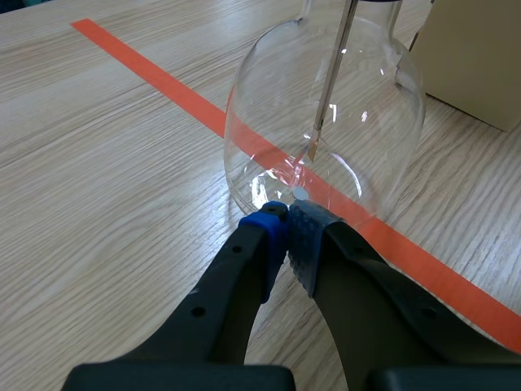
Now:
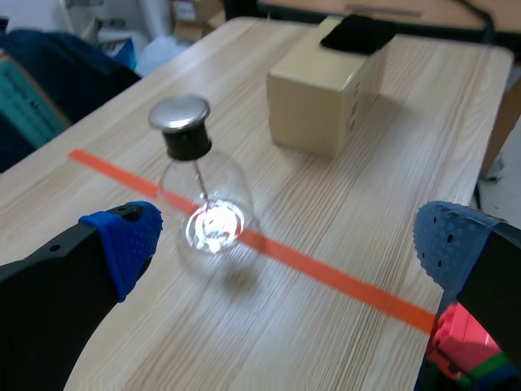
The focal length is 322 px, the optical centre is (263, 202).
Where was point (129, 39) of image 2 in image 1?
out of view
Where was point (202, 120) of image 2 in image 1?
out of view
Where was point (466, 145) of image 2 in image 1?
out of view
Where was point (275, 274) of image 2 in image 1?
hidden
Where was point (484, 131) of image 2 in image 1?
out of view
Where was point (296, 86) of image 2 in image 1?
out of view
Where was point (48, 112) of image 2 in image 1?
out of view
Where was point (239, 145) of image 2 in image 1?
hidden
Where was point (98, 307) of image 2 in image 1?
on the gripper
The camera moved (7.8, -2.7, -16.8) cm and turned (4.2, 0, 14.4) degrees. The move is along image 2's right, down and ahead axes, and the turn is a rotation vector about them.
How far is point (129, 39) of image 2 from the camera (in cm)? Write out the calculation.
Match in image 1: out of view, so can't triangulate
Depth by eye ~ 209.1 cm
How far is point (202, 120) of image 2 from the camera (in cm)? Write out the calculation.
Match in image 1: out of view, so can't triangulate
Depth by eye ~ 24.7 cm
